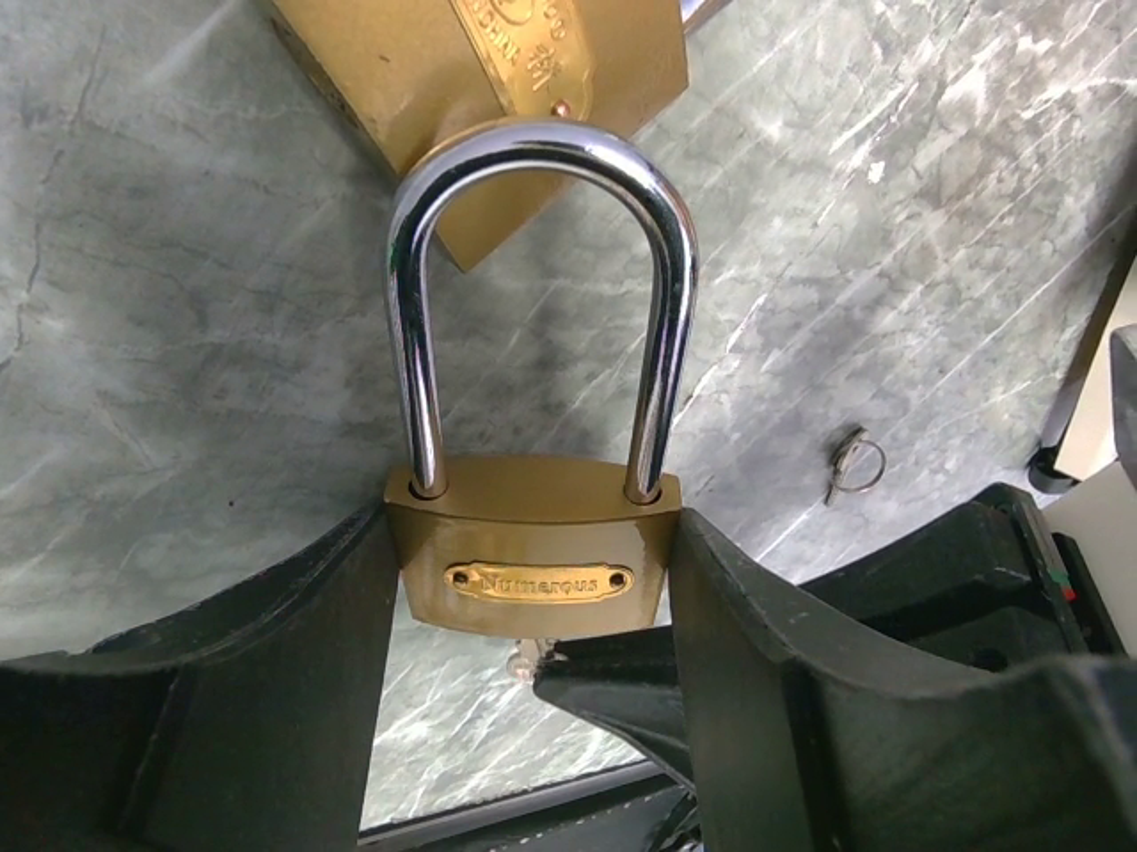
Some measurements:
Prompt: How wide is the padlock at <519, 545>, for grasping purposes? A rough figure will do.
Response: About 0.05 metres across.

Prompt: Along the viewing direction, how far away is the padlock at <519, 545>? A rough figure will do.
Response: About 0.13 metres.

